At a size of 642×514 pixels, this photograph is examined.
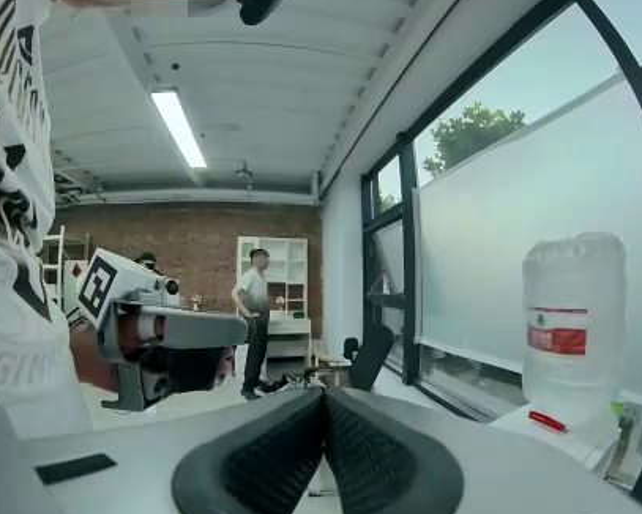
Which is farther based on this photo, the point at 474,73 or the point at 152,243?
the point at 152,243

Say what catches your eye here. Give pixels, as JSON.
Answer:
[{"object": "window", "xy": [510, 166]}]

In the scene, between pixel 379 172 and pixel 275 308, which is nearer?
pixel 379 172

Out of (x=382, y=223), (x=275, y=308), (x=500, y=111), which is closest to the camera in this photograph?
(x=500, y=111)

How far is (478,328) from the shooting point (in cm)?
125.8

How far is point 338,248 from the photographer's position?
2.951 m

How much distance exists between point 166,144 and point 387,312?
10.383ft

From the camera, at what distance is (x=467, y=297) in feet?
4.492

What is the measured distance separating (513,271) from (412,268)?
34.21 inches

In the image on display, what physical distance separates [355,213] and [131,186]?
3.363 meters

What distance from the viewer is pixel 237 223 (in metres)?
3.464

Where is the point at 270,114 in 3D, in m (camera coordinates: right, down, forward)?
(-0.495, -1.408, 2.138)

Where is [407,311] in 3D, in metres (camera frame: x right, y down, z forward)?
(0.715, 0.445, 1.856)

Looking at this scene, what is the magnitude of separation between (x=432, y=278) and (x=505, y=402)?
100.4cm

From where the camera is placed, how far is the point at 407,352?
1.816 meters

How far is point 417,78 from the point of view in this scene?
1.389 meters

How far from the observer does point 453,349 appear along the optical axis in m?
1.427

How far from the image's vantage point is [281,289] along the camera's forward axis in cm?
338.9
